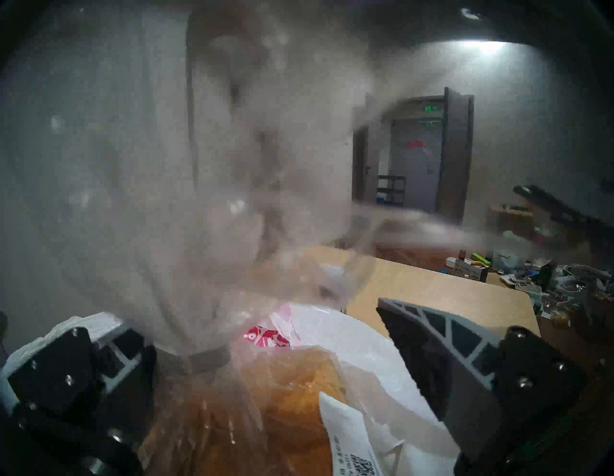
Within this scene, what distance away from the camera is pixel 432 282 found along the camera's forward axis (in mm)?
513

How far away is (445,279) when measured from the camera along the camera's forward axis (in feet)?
1.727

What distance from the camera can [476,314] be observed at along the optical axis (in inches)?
15.28
